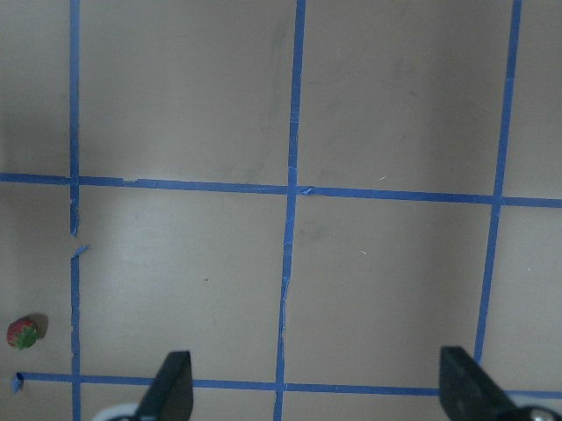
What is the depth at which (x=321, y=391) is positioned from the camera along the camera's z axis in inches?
19.20

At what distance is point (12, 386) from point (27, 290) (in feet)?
0.39

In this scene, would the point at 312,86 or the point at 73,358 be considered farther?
the point at 73,358

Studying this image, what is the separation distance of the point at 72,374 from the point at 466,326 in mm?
469

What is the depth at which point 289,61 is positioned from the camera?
44.3 cm

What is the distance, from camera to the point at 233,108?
1.470 feet

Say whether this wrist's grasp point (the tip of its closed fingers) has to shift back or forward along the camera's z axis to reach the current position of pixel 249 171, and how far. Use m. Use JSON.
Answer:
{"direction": "forward", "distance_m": 0.296}

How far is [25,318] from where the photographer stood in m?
0.47

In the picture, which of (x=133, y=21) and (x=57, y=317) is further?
(x=57, y=317)

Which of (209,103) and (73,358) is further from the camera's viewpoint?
(73,358)

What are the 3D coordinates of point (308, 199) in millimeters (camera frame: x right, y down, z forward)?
(30, -14, 461)

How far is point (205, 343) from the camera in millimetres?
478

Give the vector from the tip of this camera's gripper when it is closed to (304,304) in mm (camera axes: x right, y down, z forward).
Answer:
(13, 51, 315)

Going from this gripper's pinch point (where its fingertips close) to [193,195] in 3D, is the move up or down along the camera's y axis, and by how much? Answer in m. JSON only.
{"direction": "up", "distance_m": 0.077}

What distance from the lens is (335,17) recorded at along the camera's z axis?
0.44 metres

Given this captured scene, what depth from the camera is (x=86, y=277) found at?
0.47 m

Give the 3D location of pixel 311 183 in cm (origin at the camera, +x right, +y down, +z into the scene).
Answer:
(3.3, -3.2, 45.9)

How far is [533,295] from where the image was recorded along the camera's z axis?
479 millimetres

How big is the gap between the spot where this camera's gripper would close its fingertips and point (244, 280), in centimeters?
31.6

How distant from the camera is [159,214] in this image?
460mm

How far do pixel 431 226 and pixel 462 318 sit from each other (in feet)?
0.39

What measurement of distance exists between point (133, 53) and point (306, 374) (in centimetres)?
41.4

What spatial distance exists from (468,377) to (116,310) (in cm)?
43.2

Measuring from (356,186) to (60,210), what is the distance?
0.33 meters

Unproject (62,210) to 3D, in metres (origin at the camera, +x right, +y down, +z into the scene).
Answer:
(-0.246, -0.002, 0.457)
